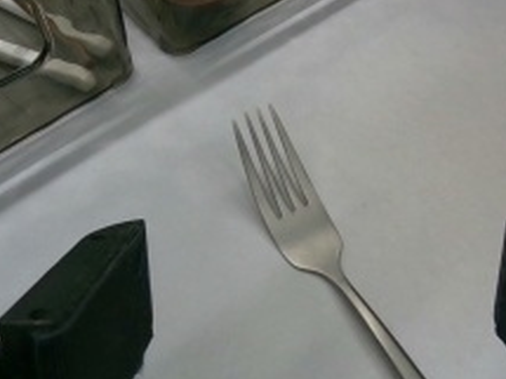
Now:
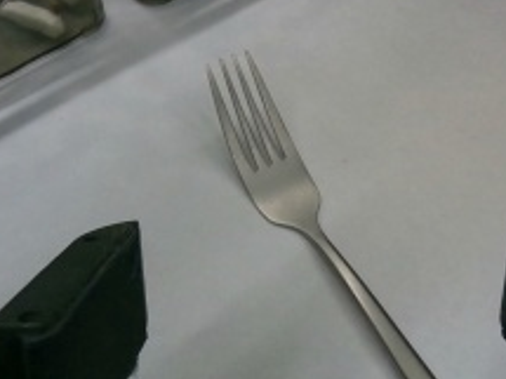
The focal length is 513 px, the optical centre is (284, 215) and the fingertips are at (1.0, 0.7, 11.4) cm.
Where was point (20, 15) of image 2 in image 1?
[57, 72]
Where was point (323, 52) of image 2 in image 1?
[341, 99]
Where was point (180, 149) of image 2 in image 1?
[205, 196]
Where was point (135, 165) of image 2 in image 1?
[164, 213]
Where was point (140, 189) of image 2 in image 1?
[169, 236]
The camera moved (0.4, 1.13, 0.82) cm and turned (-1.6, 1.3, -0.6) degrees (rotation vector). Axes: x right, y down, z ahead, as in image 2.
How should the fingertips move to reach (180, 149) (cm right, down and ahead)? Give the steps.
In image 1: (205, 196)
Lens distortion: small
With the camera's turn undone = (205, 196) rotated by (1.6, -1.3, 0.6) degrees = (193, 181)
Disparity in y = 181 - 149 = 32 px
Pixels from centre = 181 - 215 = -34 px
Depth = (focal length * move down - pixels from centre * move ahead) / disparity = (513 * 1.13 - (-34) * 0.82) / 32 = (579.69 - (-27.88)) / 32 = 607.57 / 32 = 19.0 cm
Right of the camera = (x - centre x) * depth / focal length = (180 - 284) * 19.0 / 513 = -3.9 cm
Down from the camera = (y - centre y) * depth / focal length = (149 - 215) * 19.0 / 513 = -2.4 cm
Offset = (right, down, depth) - fingertips = (-3.9, -2.4, 19.0) - (1.0, 0.7, 11.4) = (-4.9, -3.1, 7.6) cm
Between the fingers? no
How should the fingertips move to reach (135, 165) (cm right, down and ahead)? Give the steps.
In image 1: (164, 213)
Lens distortion: small
With the camera's turn undone = (164, 213) rotated by (1.6, -1.3, 0.6) degrees = (152, 197)
Disparity in y = 197 - 165 = 32 px
Pixels from centre = 197 - 215 = -18 px
Depth = (focal length * move down - pixels from centre * move ahead) / disparity = (513 * 1.13 - (-18) * 0.82) / 32 = (579.69 - (-14.76)) / 32 = 594.45 / 32 = 18.6 cm
Right of the camera = (x - centre x) * depth / focal length = (135 - 284) * 18.6 / 513 = -5.4 cm
Down from the camera = (y - centre y) * depth / focal length = (165 - 215) * 18.6 / 513 = -1.8 cm
Offset = (right, down, depth) - fingertips = (-5.4, -1.8, 18.6) - (1.0, 0.7, 11.4) = (-6.4, -2.5, 7.2) cm
Between the fingers? no
